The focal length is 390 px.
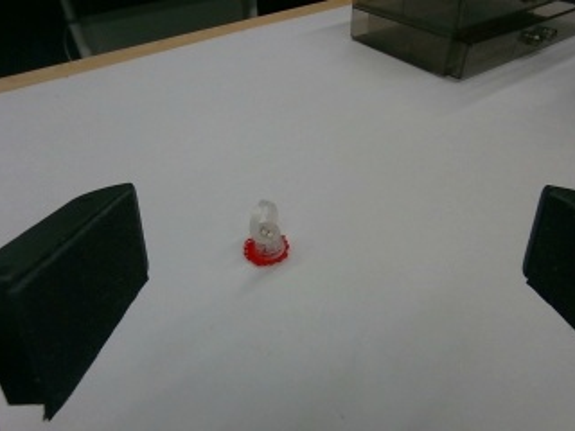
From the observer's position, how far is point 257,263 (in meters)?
0.208

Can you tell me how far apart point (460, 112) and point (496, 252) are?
162 millimetres

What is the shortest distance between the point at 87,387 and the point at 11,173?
192mm

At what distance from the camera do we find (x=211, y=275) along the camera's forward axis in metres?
0.205

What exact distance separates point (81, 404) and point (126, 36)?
1683 mm

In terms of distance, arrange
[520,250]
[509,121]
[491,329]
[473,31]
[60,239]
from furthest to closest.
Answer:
[473,31], [509,121], [520,250], [491,329], [60,239]

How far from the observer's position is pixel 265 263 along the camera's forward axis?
208mm

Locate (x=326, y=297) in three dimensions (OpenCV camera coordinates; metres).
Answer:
(0.019, 0.040, 0.191)

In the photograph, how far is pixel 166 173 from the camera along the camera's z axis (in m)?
0.274

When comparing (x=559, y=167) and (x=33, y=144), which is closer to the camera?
(x=559, y=167)

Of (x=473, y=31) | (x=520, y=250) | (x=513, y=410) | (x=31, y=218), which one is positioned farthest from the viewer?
(x=473, y=31)

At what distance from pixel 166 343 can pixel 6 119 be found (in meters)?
0.286

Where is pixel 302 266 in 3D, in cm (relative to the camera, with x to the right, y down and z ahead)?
(0.8, 2.7, 20.6)

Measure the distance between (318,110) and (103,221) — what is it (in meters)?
0.282

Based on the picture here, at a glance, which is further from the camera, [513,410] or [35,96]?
[35,96]

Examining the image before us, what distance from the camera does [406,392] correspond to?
0.505 feet

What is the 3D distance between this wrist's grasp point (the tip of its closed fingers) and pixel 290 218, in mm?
124

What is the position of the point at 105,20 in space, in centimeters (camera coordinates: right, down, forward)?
(-68.7, -73.7, 149.7)

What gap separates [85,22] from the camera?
4.871 ft

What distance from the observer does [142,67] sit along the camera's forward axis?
0.414 m

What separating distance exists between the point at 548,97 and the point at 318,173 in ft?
0.782

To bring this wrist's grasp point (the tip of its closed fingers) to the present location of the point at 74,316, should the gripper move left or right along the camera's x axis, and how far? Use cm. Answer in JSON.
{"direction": "left", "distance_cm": 5.0}

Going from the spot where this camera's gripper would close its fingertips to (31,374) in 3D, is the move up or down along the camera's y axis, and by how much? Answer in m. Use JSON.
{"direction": "down", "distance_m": 0.021}

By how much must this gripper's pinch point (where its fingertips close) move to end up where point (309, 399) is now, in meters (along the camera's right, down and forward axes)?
(-0.006, 0.071, 0.044)

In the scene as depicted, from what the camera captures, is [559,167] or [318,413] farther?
[559,167]

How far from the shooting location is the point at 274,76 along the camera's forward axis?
0.386m

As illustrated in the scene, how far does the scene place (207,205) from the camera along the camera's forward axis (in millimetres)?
246
